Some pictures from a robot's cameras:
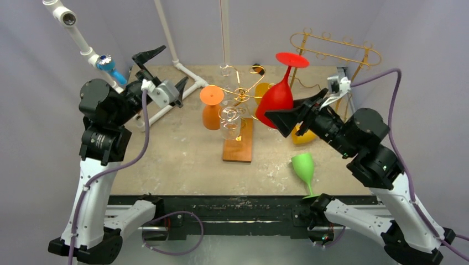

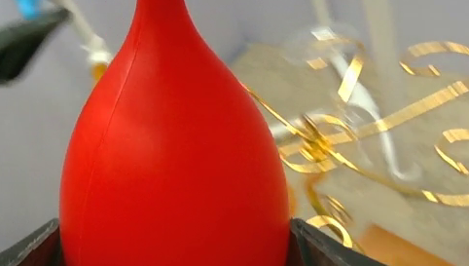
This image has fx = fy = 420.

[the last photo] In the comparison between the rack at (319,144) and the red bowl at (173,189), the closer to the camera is the red bowl.
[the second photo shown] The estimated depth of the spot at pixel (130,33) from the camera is 9.4 centimeters.
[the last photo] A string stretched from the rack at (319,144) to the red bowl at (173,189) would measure 25.8 centimeters.
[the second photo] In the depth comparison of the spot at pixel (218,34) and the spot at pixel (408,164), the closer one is the spot at pixel (408,164).
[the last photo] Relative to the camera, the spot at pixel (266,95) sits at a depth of 91.8 centimeters.
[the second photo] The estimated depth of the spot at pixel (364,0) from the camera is 44.1 centimeters.
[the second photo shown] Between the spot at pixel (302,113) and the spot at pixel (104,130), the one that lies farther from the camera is the spot at pixel (302,113).
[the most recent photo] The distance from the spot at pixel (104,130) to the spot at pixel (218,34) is 97.5 centimeters.
